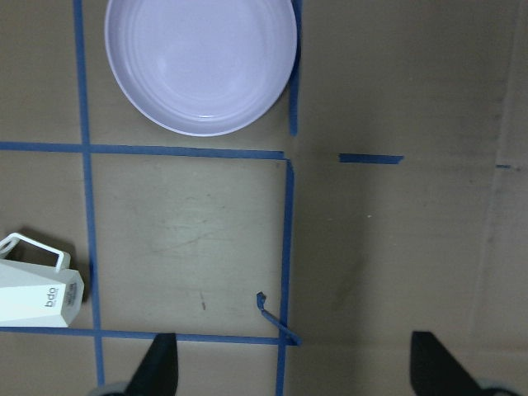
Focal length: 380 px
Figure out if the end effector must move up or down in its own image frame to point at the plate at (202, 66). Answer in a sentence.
As shown by the wrist cam, the gripper reaches the plate in aim by moving up.
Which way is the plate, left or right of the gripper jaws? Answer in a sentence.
For alignment with the plate, the direction of travel is left.
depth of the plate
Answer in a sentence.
The camera is separated from the plate by 42.1 centimeters.
